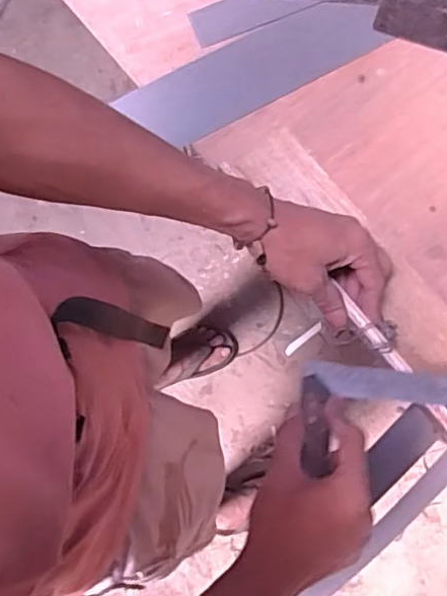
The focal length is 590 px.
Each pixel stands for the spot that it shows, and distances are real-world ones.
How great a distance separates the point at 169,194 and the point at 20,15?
1.223 ft

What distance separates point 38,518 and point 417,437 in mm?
333

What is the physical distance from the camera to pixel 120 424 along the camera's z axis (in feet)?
1.86

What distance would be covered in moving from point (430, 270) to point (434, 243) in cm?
2.7

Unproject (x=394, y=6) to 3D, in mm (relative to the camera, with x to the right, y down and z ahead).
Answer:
(186, -317, 589)

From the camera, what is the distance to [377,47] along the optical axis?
58.8 cm

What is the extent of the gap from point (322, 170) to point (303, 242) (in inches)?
5.70

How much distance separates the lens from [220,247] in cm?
143.6

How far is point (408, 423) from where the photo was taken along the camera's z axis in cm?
55.5

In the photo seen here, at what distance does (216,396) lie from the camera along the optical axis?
139.9cm

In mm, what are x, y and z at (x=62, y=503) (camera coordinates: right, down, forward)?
(-110, 140, 442)

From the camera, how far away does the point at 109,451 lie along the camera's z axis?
543mm

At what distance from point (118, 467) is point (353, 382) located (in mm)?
227

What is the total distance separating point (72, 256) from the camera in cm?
59.1

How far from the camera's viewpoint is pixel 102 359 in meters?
0.53

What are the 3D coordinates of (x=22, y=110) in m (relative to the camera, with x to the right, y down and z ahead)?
(-0.118, -0.115, 0.351)

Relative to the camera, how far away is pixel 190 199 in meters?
0.43

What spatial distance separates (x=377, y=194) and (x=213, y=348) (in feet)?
2.77
